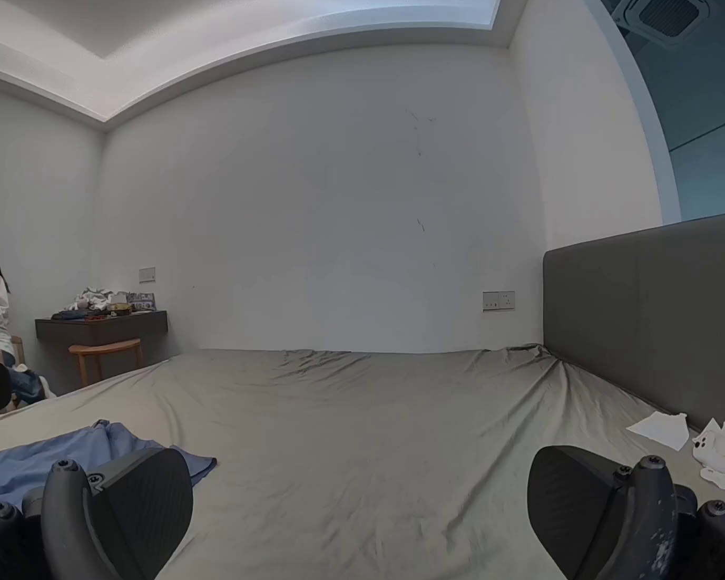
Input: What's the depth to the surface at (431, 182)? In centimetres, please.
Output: 146
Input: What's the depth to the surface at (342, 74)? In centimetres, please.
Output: 152
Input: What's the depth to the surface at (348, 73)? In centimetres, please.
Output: 151
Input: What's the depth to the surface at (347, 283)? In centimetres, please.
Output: 153
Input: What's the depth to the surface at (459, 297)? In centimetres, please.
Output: 146
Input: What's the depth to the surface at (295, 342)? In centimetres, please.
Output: 158
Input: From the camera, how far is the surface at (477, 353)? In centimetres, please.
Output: 137
